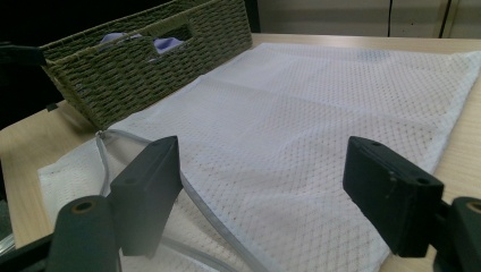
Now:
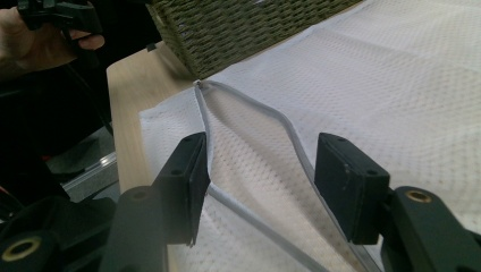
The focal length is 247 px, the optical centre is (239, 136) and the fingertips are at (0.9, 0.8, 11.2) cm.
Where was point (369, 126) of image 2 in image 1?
[239, 146]
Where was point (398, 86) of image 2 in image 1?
[258, 114]
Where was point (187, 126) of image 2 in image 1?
[90, 173]
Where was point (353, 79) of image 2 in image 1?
[229, 114]
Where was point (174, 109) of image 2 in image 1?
[76, 161]
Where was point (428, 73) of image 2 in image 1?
[275, 102]
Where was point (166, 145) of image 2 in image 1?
[68, 196]
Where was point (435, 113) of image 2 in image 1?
[279, 129]
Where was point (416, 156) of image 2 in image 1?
[266, 160]
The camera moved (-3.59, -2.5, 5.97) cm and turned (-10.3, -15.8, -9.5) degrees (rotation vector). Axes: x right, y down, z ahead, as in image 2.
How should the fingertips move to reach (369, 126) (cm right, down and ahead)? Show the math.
In image 1: (239, 146)
Lens distortion: small
Corrected for the turn = (239, 146) rotated by (10.3, 15.8, 9.5) degrees = (311, 107)
Disparity in x = 311 - 369 = -58 px
Pixels from centre = 311 - 239 = 72 px
Depth = (focal length * move right - pixels from centre * move ahead) / disparity = (247 * (-3.59) - 72 * 5.97) / (-58) = (-886.73 - 429.84) / (-58) = -1316.57 / (-58) = 22.7 cm
Right of the camera = (x - centre x) * depth / focal length = (369 - 239) * 22.7 / 247 = 11.9 cm
Down from the camera = (y - centre y) * depth / focal length = (126 - 136) * 22.7 / 247 = -0.9 cm
Offset = (right, down, depth) - fingertips = (11.9, -0.9, 22.7) - (0.9, 0.8, 11.2) = (11.0, -1.7, 11.5) cm
Between the fingers? no
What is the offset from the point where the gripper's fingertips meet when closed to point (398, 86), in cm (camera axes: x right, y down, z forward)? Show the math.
In image 1: (258, 114)
Lens distortion: small
Corrected for the turn = (258, 114) rotated by (10.3, 15.8, 9.5) degrees = (339, 75)
Disparity in x = 339 - 398 = -59 px
Pixels from centre = 339 - 239 = 100 px
Depth = (focal length * move right - pixels from centre * move ahead) / disparity = (247 * (-3.59) - 100 * 5.97) / (-59) = (-886.73 - 597) / (-59) = -1483.73 / (-59) = 25.1 cm
Right of the camera ≈ 16.4 cm
Down from the camera ≈ -5.1 cm
Offset = (right, down, depth) - fingertips = (16.4, -5.1, 25.1) - (0.9, 0.8, 11.2) = (15.5, -5.9, 13.9) cm
Between the fingers? no
